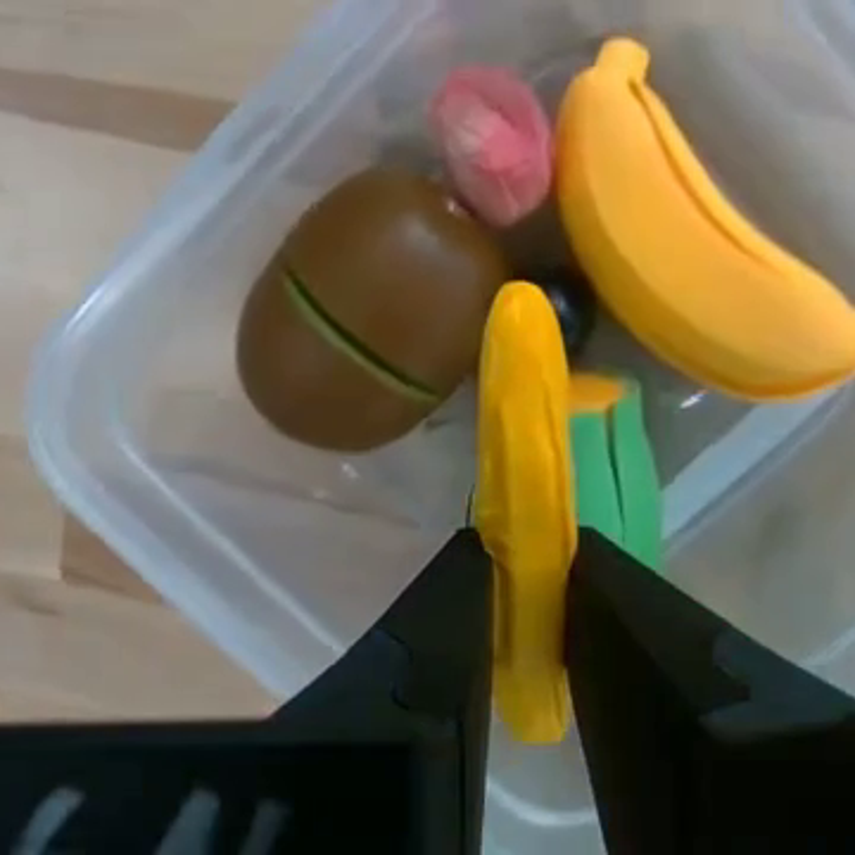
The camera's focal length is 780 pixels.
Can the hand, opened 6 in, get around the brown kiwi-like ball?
Yes.
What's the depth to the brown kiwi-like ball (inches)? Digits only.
6.4
